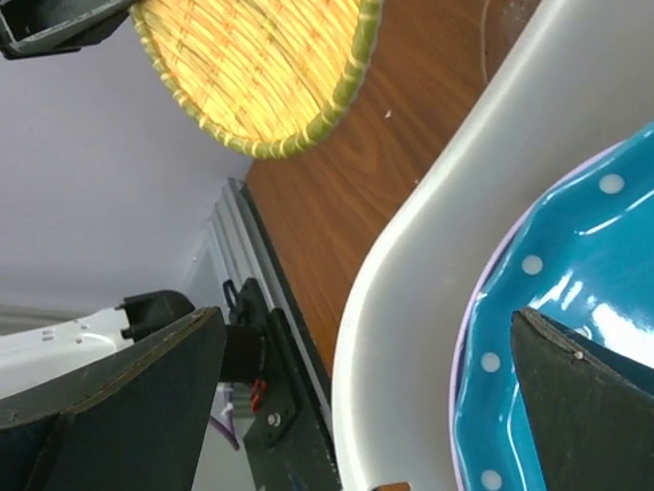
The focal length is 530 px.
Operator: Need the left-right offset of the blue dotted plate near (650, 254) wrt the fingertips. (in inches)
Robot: Right by 3.9 in
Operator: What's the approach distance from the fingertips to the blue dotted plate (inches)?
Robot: About 1.3 in
